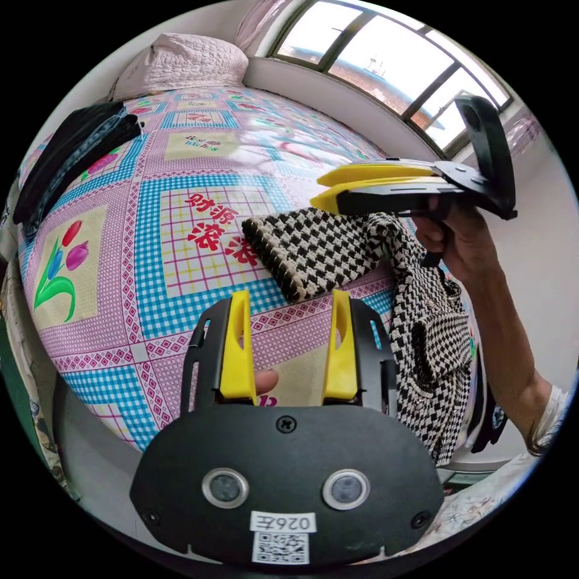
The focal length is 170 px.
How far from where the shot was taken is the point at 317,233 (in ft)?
0.73

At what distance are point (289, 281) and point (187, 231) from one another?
13.7 centimetres

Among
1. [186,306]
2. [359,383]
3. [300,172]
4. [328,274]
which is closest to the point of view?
[359,383]

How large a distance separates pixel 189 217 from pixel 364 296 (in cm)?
26.9

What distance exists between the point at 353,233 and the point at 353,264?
6.4cm

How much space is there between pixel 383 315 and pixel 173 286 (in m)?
0.29

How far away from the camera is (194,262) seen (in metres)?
0.16

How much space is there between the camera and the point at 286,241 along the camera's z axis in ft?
0.64

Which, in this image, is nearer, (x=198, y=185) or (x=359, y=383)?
(x=359, y=383)

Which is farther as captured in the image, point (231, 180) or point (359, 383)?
point (231, 180)

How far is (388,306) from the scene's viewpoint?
0.862ft

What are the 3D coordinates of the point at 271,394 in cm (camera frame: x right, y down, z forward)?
(-2.1, 9.4, 14.7)

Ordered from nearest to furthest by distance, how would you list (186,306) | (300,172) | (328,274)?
(186,306)
(328,274)
(300,172)

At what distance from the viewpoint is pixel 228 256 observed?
0.18m

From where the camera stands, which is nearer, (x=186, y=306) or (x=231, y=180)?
(x=186, y=306)

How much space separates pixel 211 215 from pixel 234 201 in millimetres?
45

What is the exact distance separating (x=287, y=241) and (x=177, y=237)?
0.437ft

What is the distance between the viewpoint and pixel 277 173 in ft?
0.91

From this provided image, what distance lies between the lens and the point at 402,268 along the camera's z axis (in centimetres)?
27.8

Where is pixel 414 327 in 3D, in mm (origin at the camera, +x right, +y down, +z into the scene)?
(210, 55, 249)

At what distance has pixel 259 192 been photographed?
238 millimetres

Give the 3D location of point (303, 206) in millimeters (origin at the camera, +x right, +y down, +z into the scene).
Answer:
(18, -152, 264)

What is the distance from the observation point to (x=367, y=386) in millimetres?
64
